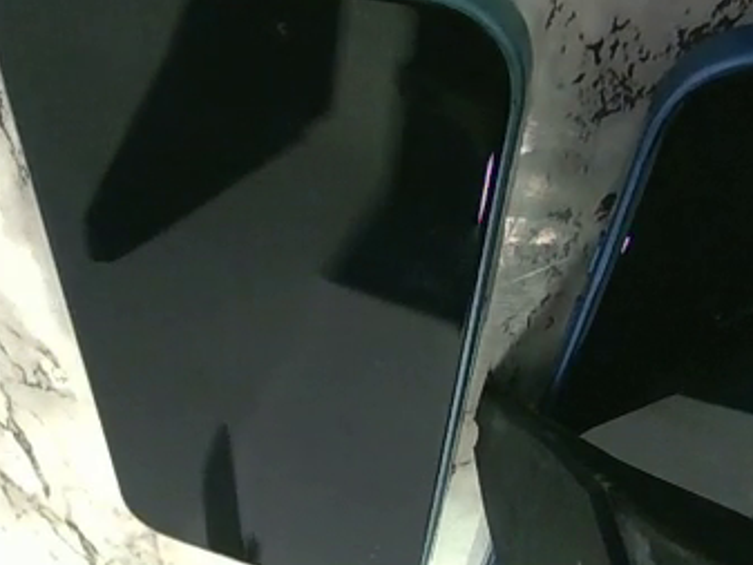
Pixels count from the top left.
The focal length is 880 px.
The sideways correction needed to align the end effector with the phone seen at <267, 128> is 0.7 centimeters to the right.
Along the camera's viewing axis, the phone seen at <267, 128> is 11.4 centimeters out.
